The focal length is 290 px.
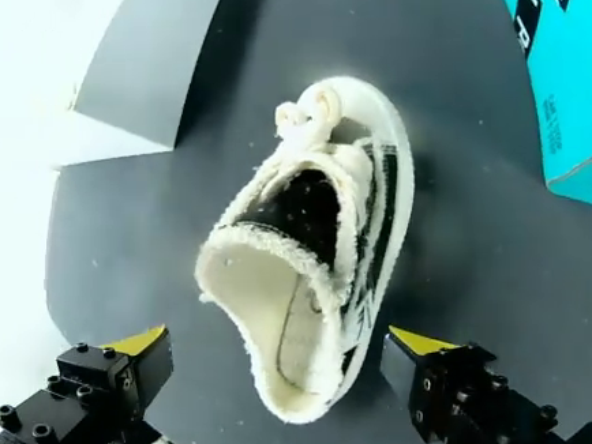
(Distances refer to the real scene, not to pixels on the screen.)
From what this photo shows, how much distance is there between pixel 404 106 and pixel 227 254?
0.187 meters

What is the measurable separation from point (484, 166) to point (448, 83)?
0.080 m

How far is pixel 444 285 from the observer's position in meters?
0.194

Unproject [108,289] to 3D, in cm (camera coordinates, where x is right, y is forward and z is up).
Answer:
(-27.1, 34.7, -9.6)

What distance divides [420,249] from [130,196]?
1.142ft

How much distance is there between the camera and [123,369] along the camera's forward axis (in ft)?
0.220

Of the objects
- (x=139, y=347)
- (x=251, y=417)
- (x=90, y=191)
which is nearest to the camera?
(x=139, y=347)

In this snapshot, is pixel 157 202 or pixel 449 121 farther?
pixel 157 202

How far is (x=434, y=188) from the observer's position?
8.09 inches

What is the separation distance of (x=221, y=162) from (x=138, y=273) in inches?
6.94

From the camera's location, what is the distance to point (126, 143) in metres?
0.296

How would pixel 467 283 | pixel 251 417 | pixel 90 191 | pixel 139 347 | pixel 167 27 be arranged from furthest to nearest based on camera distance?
pixel 90 191 > pixel 167 27 > pixel 251 417 > pixel 467 283 > pixel 139 347

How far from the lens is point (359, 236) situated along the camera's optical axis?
0.146m

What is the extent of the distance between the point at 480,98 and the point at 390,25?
0.385 feet

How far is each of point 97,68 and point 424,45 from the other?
31.2cm

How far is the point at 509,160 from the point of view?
18.2 cm

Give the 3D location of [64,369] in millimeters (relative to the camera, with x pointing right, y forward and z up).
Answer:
(-69, 57, -44)

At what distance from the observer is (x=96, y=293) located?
36.1 centimetres

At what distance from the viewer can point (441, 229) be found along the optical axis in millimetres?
201

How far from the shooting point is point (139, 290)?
1.038 ft

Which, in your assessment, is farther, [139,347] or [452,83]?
[452,83]

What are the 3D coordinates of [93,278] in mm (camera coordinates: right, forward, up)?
(-317, 367, -87)
